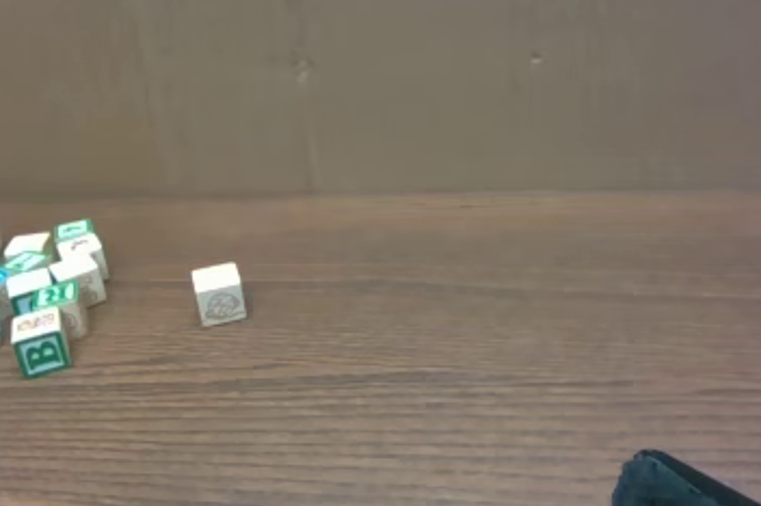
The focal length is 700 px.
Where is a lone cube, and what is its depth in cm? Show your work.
Location: (223, 293)
Endpoints: (214, 267), (225, 322)
Size in the image = √((225 - 214)² + (322 - 267)²) = 56 px
Physical size ≈ 3.8 cm
Depth = focal length × physical size / size in the image = 700 × 3.8 / 56 = 47.5 cm
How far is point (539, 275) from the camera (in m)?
0.48
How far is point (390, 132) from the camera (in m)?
0.61
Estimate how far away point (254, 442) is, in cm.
36.8
